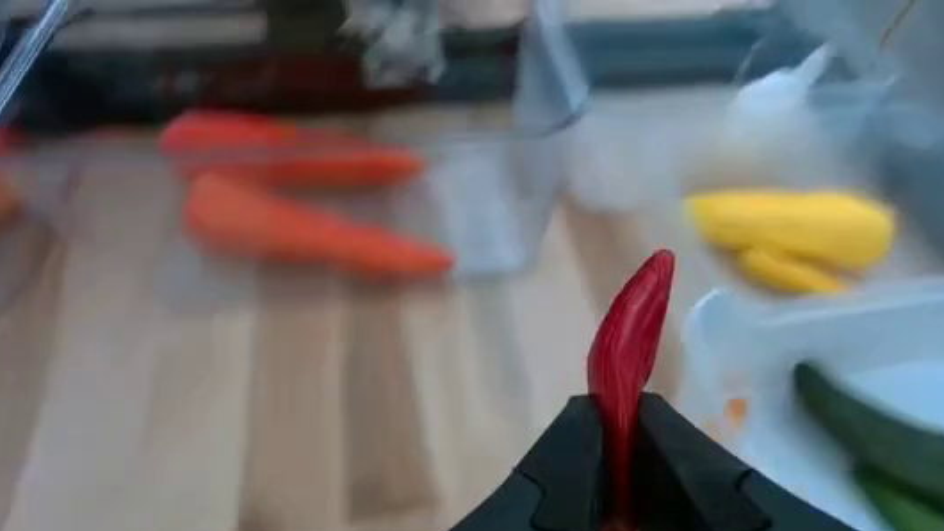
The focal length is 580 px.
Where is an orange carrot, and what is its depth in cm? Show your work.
Pixel: (244, 223)
Edges: (185, 203), (415, 275)
Apparent size = sqrt((415 - 185)^2 + (275 - 203)^2) = 241 px
True size ≈ 12.5 cm
Distance = focal length * true size / apparent size = 580 * 12.5 / 241 = 30.1 cm
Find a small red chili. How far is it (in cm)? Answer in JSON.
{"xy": [626, 346], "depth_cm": 10.3}
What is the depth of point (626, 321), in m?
0.105
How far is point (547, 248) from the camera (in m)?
0.342
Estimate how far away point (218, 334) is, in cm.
29.1
